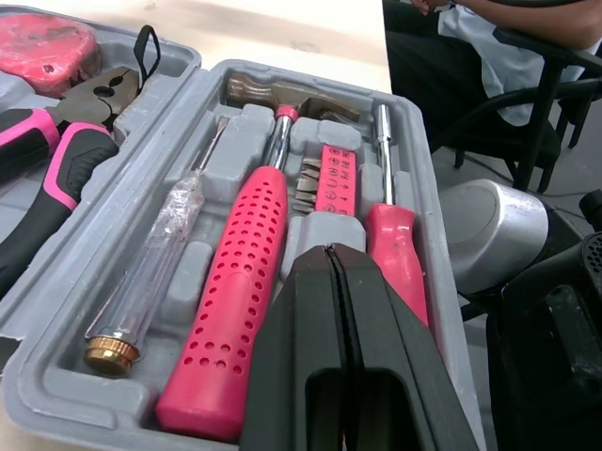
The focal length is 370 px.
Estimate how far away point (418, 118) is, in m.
0.206
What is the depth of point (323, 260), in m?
0.083
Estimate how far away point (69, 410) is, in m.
0.078
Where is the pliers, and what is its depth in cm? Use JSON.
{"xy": [70, 132], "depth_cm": 13.8}
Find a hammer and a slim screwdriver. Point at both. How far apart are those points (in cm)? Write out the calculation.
Hammer: at (203, 398), depth ≈ 8.5 cm
Slim screwdriver: at (389, 221), depth ≈ 14.1 cm
Offset in the image plane ≈ 7.1 cm
Depth offset = 14.1 - 8.5 = 5.6 cm
Total distance = √(offset in the image plane² + depth offset²) = √(7.1² + 5.6²) = 9.0 cm
